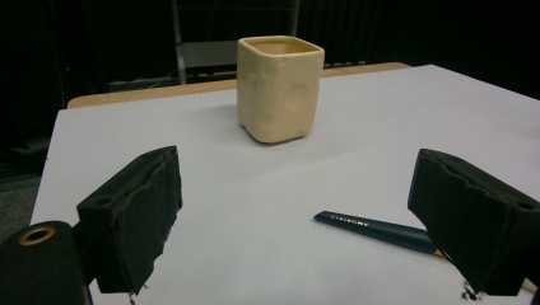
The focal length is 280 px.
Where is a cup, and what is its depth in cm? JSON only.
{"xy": [279, 88], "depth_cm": 29.8}
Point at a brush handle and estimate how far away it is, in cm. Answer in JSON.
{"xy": [376, 229], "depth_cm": 23.2}
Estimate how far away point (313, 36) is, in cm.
242.6
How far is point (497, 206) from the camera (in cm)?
6.5
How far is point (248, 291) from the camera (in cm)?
19.3
